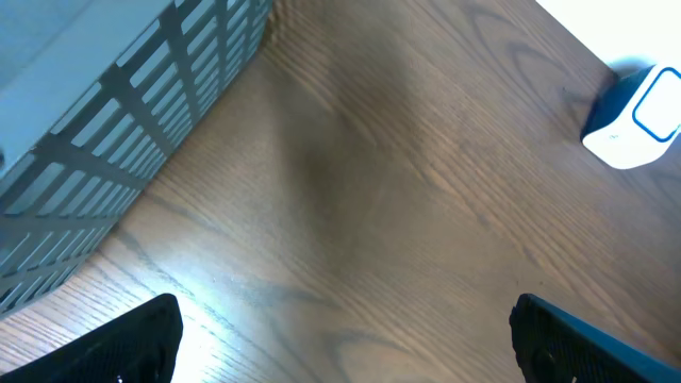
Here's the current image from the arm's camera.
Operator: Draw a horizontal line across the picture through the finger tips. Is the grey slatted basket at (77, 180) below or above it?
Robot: Above.
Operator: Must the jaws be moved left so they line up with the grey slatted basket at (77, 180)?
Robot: Yes.
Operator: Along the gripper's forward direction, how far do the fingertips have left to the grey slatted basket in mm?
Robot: 98 mm.
